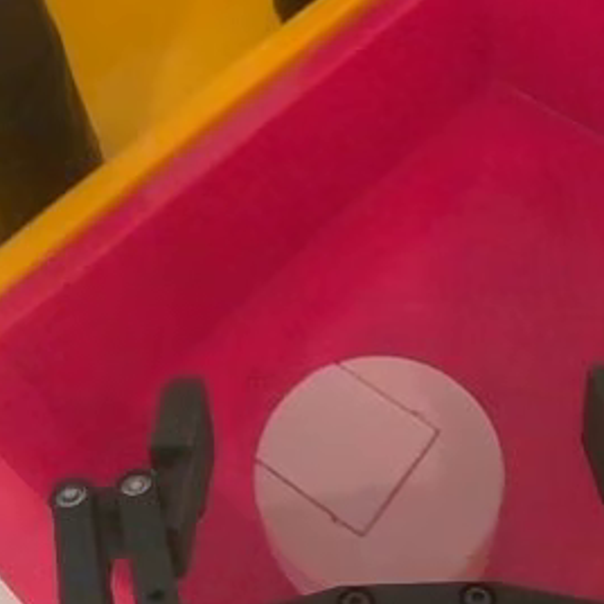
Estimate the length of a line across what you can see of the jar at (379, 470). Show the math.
Physical size ~ 4.9 cm
Edge pixels: (256, 481), (503, 460)
Size in the image = sqrt((503 - 256)**2 + (481 - 460)**2) = 248 px
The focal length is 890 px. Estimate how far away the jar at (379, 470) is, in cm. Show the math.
Distance from the camera = focal length * physical size / size in the image = 890 * 4.9 / 248 = 17.6 cm
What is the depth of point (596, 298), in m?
0.29
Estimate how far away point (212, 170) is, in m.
0.24
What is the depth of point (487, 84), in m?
0.34
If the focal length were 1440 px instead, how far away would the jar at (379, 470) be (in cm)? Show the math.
Distance from the camera = focal length * physical size / size in the image = 1440 * 4.9 / 248 = 28.5 cm
